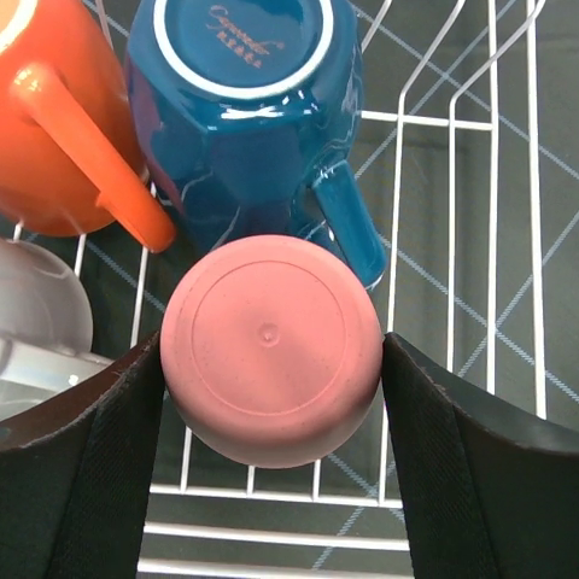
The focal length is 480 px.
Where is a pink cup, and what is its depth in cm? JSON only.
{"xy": [273, 337], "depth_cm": 12.3}
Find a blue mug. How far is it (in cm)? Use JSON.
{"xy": [245, 87], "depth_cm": 12.0}
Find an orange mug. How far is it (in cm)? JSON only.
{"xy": [12, 89], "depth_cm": 13.3}
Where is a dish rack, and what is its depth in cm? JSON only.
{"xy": [374, 495], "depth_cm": 23.0}
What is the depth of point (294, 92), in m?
0.12
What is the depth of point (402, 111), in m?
0.26
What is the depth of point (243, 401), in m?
0.12
